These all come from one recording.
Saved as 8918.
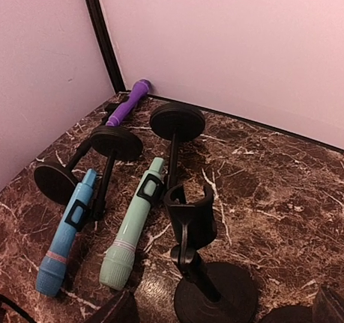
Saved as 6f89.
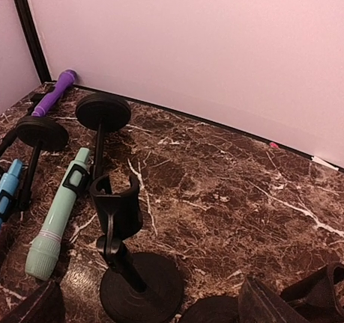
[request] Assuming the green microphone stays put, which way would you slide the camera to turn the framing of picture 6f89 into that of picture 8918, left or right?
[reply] Left.
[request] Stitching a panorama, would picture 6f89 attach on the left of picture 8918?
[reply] No.
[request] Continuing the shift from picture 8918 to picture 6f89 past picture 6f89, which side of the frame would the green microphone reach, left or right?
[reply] Left.
